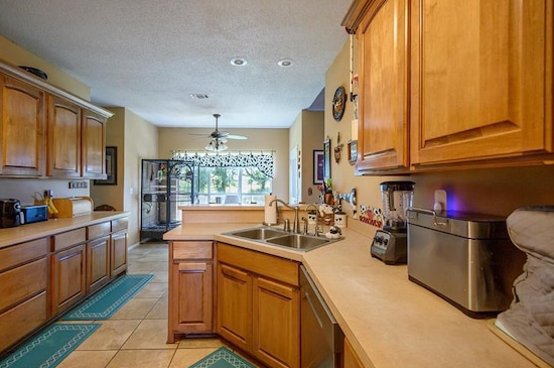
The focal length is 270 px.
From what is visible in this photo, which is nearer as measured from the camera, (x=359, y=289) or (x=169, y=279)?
(x=359, y=289)

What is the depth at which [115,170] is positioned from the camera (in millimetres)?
4681

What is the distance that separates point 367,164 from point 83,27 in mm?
2591

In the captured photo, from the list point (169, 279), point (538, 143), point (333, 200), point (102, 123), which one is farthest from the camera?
point (102, 123)

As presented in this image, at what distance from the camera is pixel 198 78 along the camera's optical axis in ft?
11.1

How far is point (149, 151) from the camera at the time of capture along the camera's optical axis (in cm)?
587

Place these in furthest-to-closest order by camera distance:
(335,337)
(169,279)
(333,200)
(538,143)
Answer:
(333,200), (169,279), (335,337), (538,143)

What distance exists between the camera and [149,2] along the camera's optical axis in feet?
6.34

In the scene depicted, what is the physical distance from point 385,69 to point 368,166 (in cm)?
45

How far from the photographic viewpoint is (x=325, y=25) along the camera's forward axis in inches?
90.5

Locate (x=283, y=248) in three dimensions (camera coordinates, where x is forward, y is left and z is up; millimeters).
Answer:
(1663, -34, -392)

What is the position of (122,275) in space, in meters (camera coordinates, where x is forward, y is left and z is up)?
(3.52, 2.07, -1.22)

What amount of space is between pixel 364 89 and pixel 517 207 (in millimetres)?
805

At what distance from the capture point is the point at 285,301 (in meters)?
1.63

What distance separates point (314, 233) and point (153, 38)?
7.38 ft

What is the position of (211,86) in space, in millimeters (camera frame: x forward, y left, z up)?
(3681, 914, 1337)

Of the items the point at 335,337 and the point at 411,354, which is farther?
the point at 335,337

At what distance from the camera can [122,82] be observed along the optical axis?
137 inches

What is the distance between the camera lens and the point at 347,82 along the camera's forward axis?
2.52 metres

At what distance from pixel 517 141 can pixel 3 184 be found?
355 centimetres

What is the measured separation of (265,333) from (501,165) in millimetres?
1580

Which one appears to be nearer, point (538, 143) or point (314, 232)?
point (538, 143)

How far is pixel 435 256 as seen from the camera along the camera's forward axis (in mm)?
1000
